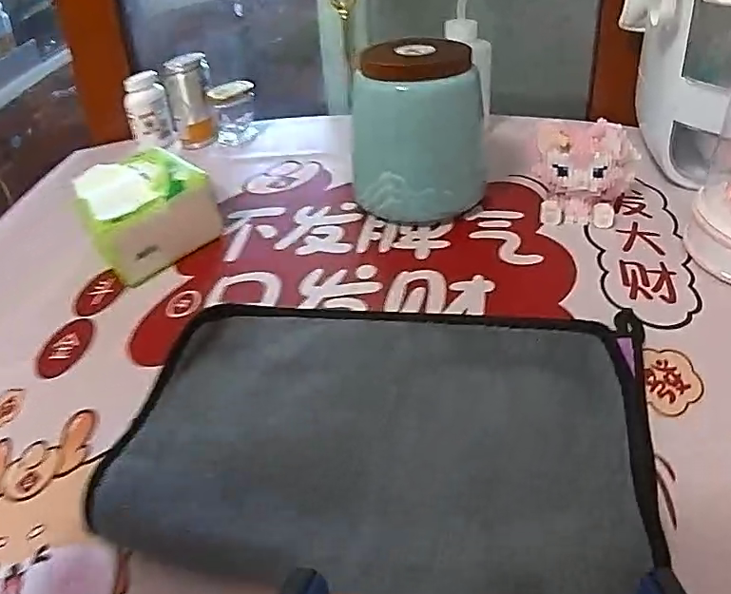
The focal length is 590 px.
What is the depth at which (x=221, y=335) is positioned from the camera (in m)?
0.39

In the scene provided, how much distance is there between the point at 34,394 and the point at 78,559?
6.36 inches

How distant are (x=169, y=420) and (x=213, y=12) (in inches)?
22.63

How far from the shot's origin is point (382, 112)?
0.43 metres

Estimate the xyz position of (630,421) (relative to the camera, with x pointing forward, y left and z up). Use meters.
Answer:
(0.288, -0.144, -0.065)

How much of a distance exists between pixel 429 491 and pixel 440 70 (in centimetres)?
29.9

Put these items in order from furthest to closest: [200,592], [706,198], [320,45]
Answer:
1. [320,45]
2. [706,198]
3. [200,592]

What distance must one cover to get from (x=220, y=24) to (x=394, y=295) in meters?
0.51

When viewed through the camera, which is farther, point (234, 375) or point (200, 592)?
point (234, 375)

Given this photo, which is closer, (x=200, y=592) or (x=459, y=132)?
(x=200, y=592)

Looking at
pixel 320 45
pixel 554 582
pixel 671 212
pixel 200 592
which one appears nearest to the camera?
pixel 554 582

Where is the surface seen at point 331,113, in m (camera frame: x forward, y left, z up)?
(0.760, 0.053, 0.248)

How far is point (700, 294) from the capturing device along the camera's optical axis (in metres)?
0.38

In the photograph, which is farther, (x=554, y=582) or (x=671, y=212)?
(x=671, y=212)

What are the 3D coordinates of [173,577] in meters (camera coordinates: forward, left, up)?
(0.266, 0.106, -0.137)

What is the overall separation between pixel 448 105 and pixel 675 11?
0.21 meters

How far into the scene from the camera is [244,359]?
1.201 feet

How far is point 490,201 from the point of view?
49.9 centimetres

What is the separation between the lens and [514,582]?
0.22 m

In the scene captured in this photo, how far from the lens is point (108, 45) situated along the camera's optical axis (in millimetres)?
700

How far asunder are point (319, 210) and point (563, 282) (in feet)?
0.74

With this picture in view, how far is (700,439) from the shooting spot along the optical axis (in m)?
0.28

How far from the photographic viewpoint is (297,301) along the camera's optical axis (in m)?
0.42
